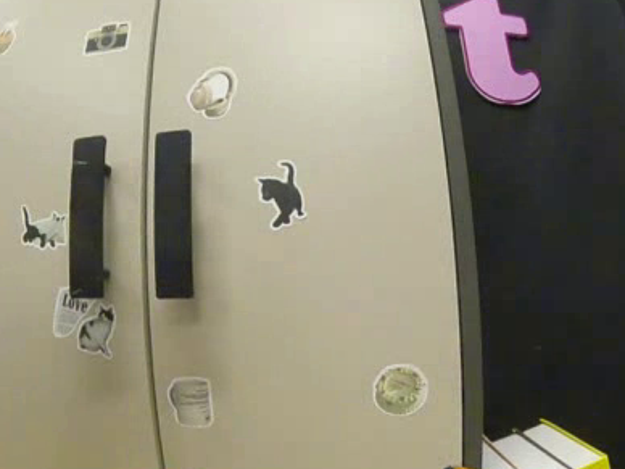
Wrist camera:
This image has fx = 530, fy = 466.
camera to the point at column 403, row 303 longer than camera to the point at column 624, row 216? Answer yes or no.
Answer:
No
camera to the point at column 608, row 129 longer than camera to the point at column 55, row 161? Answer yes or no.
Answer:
Yes
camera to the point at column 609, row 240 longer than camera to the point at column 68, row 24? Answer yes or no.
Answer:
Yes
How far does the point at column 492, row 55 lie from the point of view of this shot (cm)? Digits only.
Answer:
92.2
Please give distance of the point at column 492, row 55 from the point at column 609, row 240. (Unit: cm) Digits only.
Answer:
46.7
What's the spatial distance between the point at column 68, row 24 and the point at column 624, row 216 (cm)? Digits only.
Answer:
96.1
